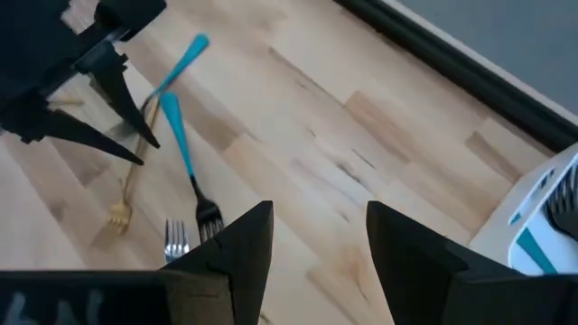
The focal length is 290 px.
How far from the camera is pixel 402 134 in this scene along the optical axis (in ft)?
0.978

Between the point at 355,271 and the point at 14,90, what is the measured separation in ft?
0.918

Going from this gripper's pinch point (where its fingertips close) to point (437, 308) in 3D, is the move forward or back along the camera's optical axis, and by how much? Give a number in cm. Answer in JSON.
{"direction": "back", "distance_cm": 4.7}

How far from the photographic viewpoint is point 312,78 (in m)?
0.328

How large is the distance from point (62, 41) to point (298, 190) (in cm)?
21.1

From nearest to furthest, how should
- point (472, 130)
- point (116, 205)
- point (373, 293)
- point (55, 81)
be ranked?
point (55, 81) < point (373, 293) < point (472, 130) < point (116, 205)

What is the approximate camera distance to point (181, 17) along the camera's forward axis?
0.377m

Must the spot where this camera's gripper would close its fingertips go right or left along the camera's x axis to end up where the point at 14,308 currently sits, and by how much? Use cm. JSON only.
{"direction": "left", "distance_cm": 4.5}

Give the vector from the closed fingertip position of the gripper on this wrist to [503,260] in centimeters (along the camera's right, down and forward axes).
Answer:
(12.3, 4.3, 7.7)

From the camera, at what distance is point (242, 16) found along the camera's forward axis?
365mm

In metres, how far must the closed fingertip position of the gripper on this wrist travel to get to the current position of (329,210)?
0.180

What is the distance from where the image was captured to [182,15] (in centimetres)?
37.7

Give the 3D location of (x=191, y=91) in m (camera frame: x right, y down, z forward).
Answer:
(-0.120, -0.085, 0.343)

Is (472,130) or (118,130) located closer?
(472,130)

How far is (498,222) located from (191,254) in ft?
0.838

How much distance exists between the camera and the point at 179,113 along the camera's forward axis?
1.101ft

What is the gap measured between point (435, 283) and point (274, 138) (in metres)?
0.262

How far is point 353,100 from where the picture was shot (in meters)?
0.315

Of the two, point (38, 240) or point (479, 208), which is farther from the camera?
point (38, 240)

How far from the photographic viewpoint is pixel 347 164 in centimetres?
29.7

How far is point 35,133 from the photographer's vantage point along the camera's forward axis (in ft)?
0.638

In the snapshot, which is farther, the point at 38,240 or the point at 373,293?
the point at 38,240

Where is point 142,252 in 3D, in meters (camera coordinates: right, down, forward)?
(-0.154, 0.089, 0.296)

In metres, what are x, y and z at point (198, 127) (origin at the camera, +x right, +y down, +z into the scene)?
(-0.107, -0.041, 0.328)

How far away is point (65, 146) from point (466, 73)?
451 mm

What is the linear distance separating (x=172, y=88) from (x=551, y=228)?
0.407 metres

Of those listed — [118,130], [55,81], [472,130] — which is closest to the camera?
[55,81]
